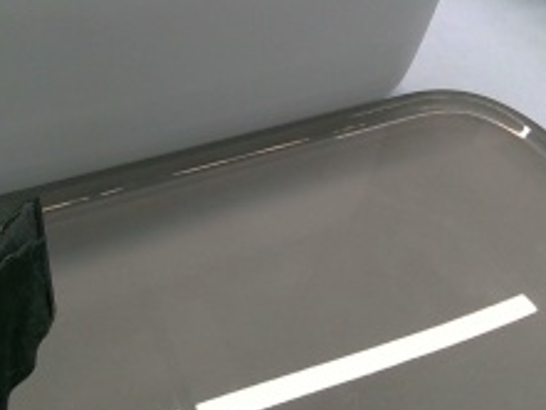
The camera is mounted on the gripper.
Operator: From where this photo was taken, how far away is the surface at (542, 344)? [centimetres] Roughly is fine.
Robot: About 14 cm.
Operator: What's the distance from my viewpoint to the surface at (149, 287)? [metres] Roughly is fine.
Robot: About 0.14 m.
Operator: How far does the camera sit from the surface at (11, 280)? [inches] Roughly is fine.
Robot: About 3 in.
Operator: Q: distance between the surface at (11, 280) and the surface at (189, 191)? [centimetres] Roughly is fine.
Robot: About 9 cm.
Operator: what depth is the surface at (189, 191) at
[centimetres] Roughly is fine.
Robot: About 16 cm.
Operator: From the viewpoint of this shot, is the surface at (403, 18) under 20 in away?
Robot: Yes.
